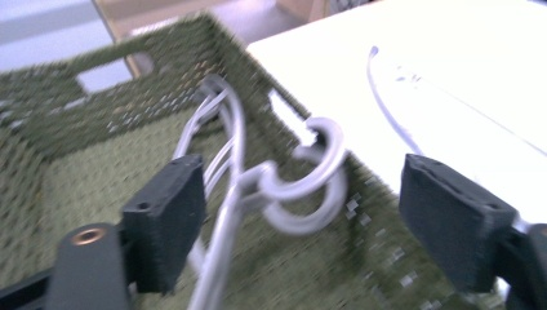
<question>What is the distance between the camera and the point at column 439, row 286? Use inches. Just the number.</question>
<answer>5.9</answer>
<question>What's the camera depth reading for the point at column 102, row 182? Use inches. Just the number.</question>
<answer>12.4</answer>
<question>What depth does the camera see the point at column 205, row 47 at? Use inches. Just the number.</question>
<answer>13.9</answer>
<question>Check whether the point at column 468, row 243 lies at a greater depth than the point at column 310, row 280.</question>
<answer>No</answer>
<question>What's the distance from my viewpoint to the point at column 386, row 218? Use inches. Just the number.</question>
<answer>6.6</answer>
